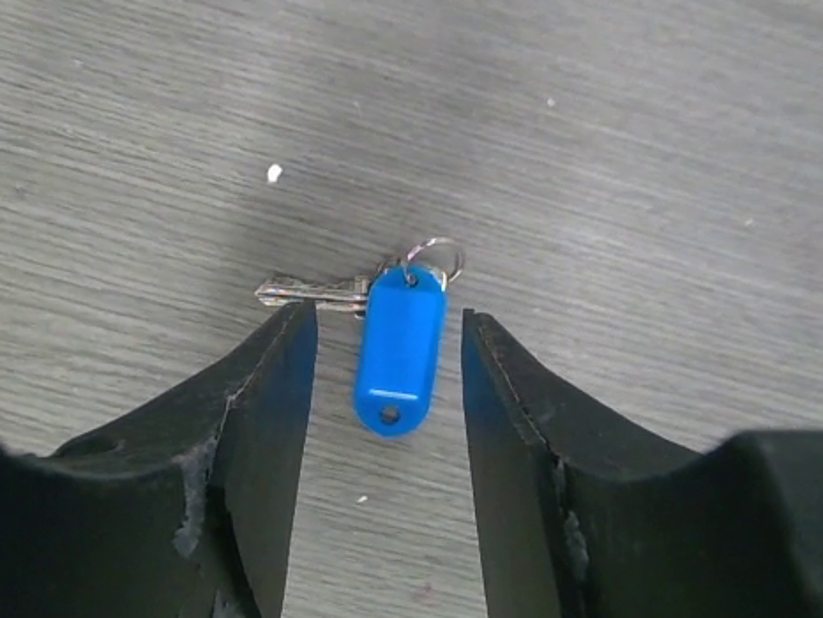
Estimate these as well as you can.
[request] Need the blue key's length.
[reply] About 4.8cm.
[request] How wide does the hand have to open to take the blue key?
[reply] 2.1cm
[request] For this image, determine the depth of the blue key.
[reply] Maybe 18.7cm.
